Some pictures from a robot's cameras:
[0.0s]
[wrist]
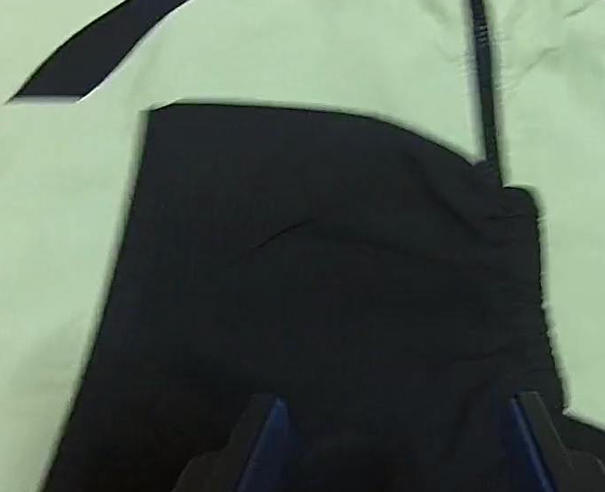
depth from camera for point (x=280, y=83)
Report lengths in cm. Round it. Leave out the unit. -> 26
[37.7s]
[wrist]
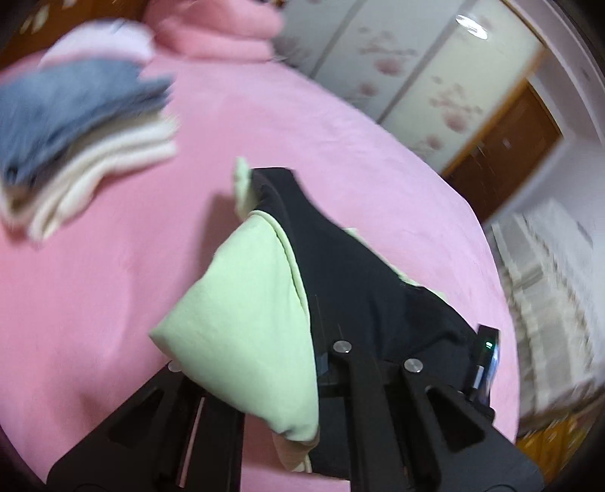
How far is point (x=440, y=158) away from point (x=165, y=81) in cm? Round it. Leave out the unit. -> 260
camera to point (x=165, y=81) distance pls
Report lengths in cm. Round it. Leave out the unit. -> 23
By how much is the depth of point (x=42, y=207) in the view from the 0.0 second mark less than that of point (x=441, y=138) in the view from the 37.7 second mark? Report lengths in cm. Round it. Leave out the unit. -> 167
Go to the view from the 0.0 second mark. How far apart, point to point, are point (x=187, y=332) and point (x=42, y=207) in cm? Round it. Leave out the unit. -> 9
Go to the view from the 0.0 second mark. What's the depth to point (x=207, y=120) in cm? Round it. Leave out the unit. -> 25
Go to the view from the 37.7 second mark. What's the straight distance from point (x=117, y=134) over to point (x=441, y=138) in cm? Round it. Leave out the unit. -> 260
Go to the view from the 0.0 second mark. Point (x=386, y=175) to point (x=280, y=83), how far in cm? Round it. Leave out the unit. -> 7
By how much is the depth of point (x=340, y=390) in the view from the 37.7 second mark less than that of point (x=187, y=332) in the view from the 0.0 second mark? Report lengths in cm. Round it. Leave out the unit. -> 16
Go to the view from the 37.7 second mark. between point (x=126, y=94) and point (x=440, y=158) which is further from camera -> point (x=440, y=158)
